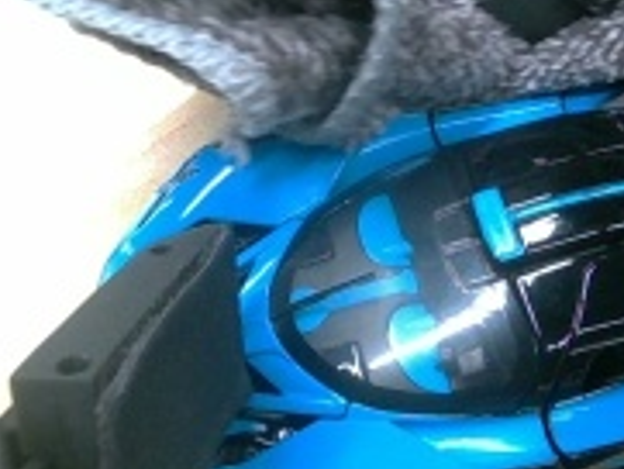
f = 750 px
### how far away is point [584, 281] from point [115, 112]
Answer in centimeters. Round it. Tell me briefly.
The distance of point [115, 112] from point [584, 281] is about 10 cm.

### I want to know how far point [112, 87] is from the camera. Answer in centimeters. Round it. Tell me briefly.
The distance from the camera to point [112, 87] is 17 cm.

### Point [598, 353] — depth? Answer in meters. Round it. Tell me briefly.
Measured from the camera, point [598, 353] is 0.10 m away.

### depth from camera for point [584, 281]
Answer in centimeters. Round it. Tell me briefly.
From the viewpoint of this photo, point [584, 281] is 10 cm away.

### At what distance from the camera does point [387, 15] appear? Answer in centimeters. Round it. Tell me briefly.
The estimated depth of point [387, 15] from the camera is 11 cm.

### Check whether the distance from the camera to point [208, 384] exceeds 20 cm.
No

